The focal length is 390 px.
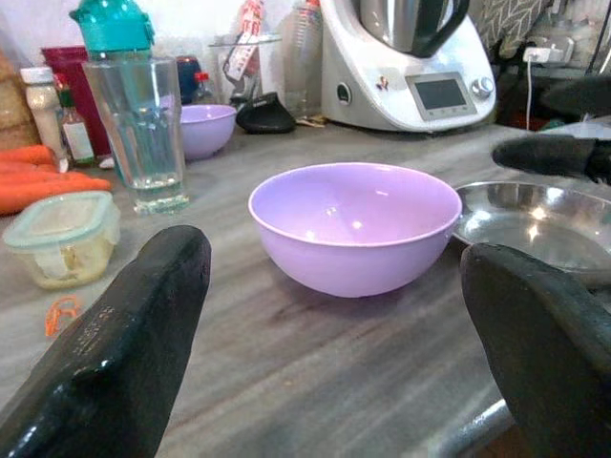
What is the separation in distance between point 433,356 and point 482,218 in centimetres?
16.8

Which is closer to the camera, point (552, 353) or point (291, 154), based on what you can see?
point (552, 353)

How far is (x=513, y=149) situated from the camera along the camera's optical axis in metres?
0.27

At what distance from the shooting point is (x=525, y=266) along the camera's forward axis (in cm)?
7.9

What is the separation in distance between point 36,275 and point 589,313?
320mm

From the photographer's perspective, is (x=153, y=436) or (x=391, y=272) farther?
(x=391, y=272)

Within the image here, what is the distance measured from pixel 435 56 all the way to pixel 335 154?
275mm

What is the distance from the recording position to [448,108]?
632mm

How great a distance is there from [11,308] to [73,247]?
0.192ft

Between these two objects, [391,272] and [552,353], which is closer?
[552,353]

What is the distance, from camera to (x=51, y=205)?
309 mm

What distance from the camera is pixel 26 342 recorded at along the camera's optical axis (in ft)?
0.77

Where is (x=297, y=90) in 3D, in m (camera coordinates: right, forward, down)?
(-0.018, 0.764, -0.278)

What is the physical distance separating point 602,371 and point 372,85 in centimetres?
59.7

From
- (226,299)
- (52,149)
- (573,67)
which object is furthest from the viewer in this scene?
(573,67)

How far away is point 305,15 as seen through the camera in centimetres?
72.6

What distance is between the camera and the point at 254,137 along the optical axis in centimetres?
67.8

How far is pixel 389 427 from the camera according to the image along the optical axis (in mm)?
177

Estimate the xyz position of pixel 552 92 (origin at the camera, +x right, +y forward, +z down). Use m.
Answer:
(0.167, 0.259, -0.094)

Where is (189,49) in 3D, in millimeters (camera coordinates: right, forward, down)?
(-202, 661, -313)

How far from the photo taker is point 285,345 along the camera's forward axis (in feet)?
0.74

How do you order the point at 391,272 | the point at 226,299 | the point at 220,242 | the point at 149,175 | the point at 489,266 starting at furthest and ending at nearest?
the point at 149,175 > the point at 220,242 > the point at 226,299 > the point at 391,272 > the point at 489,266

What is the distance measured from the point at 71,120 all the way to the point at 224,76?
0.898 ft
